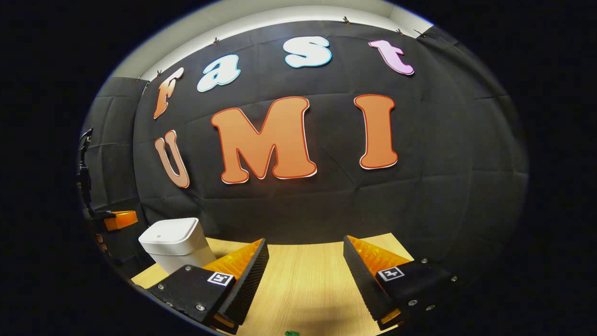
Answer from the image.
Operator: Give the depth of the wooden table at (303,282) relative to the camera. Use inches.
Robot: 16.8 in
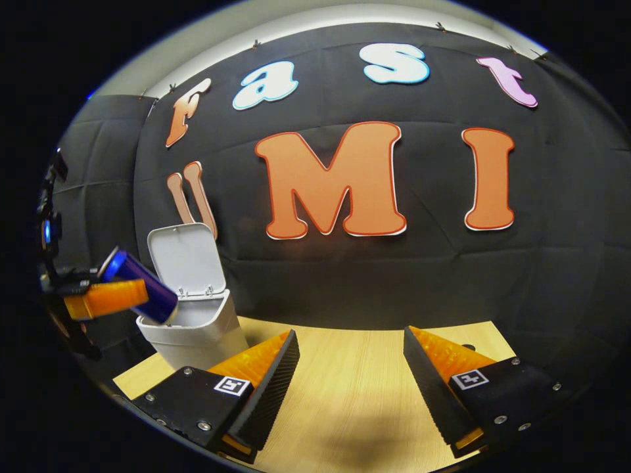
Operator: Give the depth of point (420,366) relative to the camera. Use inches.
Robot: 3.5 in
